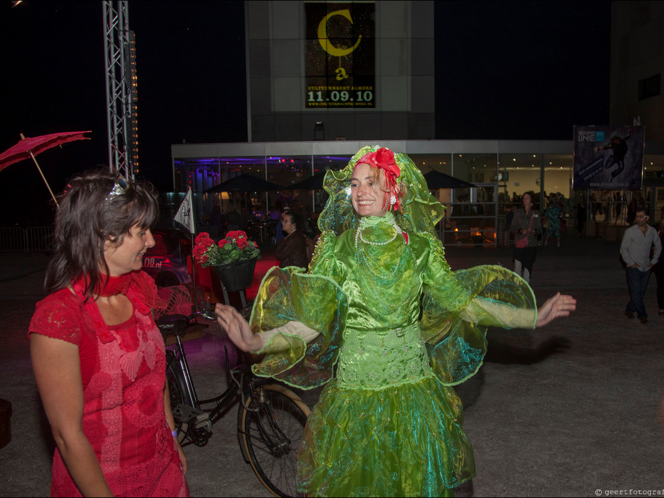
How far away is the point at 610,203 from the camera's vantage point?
22.7 m

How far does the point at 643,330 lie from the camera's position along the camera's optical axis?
25.7ft

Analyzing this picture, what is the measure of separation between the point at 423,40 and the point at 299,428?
25652mm

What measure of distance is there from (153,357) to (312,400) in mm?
3409

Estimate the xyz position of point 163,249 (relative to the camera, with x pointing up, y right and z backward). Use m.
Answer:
(-0.02, -3.25, -10.32)

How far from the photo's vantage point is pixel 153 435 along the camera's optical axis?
1830 mm

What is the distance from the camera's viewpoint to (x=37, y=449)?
4.44m

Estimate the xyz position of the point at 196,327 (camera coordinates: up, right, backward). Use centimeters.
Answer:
(-60, -104, -413)

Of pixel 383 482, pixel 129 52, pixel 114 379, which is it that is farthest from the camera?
pixel 129 52

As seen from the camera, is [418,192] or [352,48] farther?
[352,48]

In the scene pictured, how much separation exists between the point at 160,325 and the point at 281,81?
79.0 feet

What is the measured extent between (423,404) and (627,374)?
15.0 feet

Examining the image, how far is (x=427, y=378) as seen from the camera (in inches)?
102

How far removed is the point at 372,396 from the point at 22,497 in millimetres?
2876

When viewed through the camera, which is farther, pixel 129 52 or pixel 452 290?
pixel 129 52

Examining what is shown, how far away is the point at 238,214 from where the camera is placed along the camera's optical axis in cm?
2053

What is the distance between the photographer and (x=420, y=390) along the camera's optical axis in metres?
2.50

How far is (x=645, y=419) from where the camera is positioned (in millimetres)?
4767

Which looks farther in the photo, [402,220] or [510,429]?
[510,429]

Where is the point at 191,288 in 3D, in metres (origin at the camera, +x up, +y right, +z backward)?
(-0.65, -2.31, -8.82)

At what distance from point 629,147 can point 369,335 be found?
20.6 m

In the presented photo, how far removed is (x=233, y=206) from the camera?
74.6 feet

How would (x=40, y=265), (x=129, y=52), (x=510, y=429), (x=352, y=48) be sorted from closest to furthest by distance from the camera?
(x=510, y=429) < (x=129, y=52) < (x=40, y=265) < (x=352, y=48)
